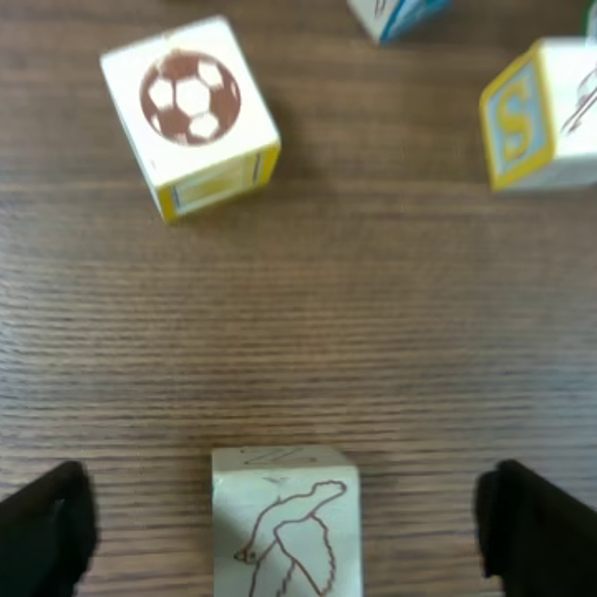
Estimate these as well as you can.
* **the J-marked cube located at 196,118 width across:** 2.9cm.
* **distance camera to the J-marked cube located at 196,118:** 11.4cm.
